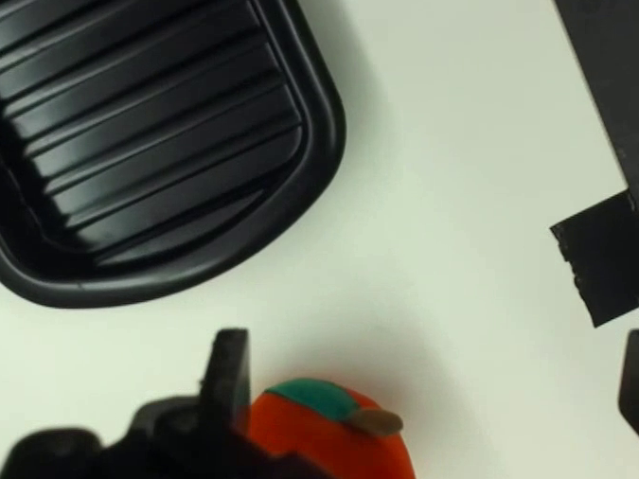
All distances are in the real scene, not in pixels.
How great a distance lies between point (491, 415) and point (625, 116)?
909 mm

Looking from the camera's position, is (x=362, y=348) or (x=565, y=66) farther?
(x=362, y=348)

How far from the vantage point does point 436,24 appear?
27.4cm

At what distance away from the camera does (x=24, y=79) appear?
0.28 m

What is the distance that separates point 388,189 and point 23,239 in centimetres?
15.1

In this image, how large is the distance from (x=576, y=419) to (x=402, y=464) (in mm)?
94

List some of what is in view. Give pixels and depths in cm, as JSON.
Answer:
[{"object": "peach plush toy", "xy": [348, 447], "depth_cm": 25.4}]

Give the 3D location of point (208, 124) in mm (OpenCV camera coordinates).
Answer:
(-45, -47, 283)

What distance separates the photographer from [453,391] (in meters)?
0.31

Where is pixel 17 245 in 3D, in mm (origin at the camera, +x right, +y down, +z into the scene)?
(-121, 3, 275)

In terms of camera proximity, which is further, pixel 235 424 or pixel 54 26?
pixel 54 26

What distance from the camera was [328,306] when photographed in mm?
301

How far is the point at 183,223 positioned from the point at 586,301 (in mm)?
174

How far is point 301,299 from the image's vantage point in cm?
30.0

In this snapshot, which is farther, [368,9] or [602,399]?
[602,399]

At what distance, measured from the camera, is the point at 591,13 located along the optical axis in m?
1.05

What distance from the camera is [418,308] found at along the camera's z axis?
0.984 feet

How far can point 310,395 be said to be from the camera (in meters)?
0.28
